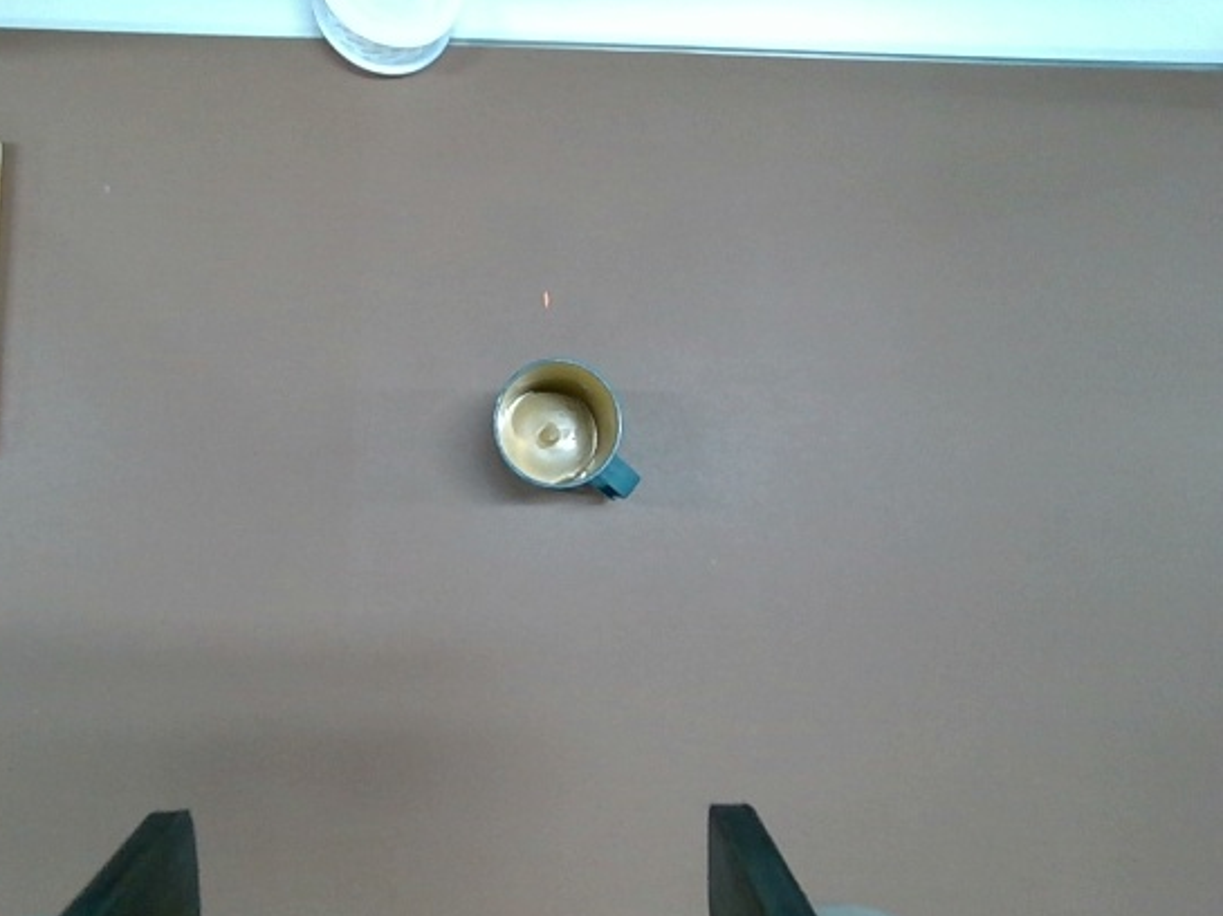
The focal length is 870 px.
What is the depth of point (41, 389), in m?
0.647
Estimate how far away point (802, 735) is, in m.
0.641
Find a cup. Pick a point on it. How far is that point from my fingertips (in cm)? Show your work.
Where the fingertips would meet: at (453, 822), depth ≈ 16.4 cm
Cup: at (557, 414), depth ≈ 64.5 cm
Ahead = object depth - fingertip depth = 64.5 - 16.4 = 48.1 cm
Right of the fingertips ≈ 4.6 cm
Down from the fingertips ≈ -12.8 cm
Total distance = √(ahead² + right² + down²) = √(48.1² + 4.6² + (-12.8)²) = 50.0 cm
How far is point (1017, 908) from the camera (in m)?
0.637
